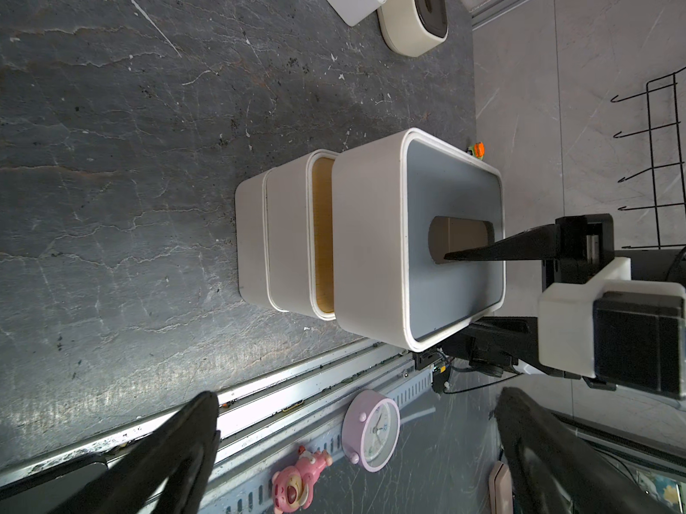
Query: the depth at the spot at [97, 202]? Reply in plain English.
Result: The spot at [97, 202] lies at roughly 8.9 inches from the camera.
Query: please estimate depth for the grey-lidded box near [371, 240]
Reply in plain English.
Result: In this image, the depth of the grey-lidded box near [371, 240] is roughly 6.5 inches.
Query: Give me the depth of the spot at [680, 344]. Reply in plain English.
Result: Relative to the camera, the spot at [680, 344] sits at a depth of 3.6 inches.
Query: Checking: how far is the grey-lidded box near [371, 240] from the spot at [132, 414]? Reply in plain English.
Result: Between the grey-lidded box near [371, 240] and the spot at [132, 414], the distance is 9.2 inches.
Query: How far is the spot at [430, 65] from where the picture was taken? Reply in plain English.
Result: From the lens, the spot at [430, 65] is about 22.1 inches away.
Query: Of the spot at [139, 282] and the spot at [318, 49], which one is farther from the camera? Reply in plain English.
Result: Between the spot at [318, 49] and the spot at [139, 282], the object deeper in the scene is the spot at [318, 49].
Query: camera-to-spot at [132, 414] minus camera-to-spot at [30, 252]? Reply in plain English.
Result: The range offset of the spot at [132, 414] beyond the spot at [30, 252] is 1.5 inches.
